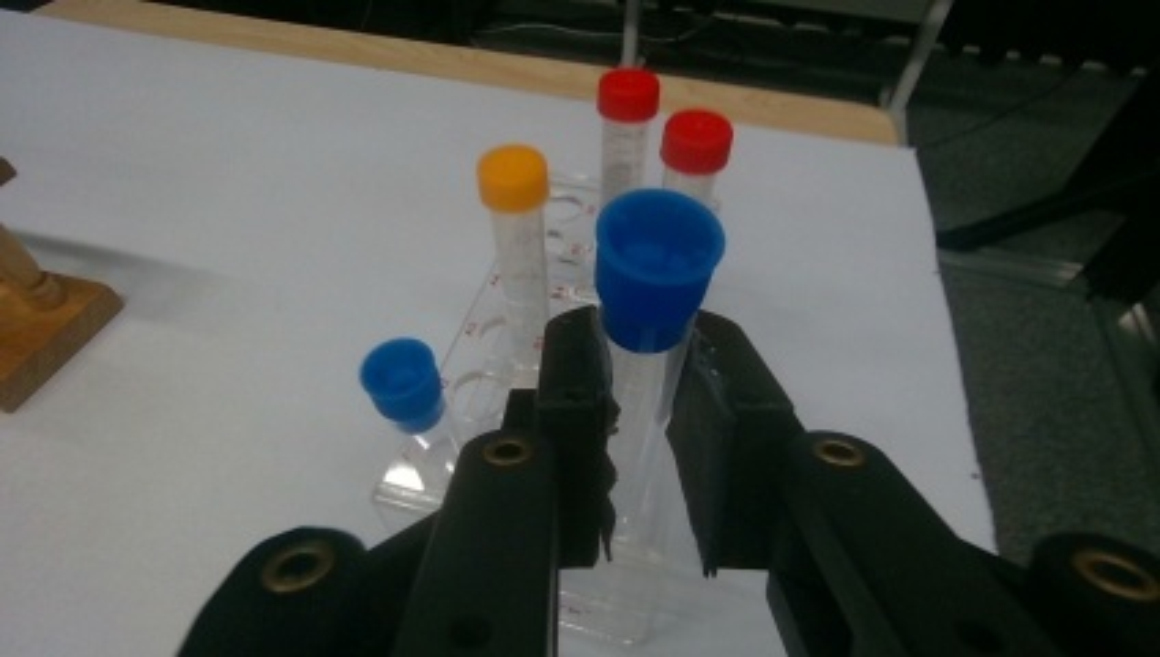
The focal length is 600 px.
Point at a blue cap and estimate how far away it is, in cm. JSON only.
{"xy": [657, 231], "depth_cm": 7.4}
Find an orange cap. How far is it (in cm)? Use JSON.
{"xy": [512, 165], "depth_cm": 17.3}
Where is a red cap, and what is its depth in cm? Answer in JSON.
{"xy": [699, 130], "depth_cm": 17.6}
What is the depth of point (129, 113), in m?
0.417
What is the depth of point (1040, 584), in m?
0.057
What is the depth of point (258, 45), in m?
0.531
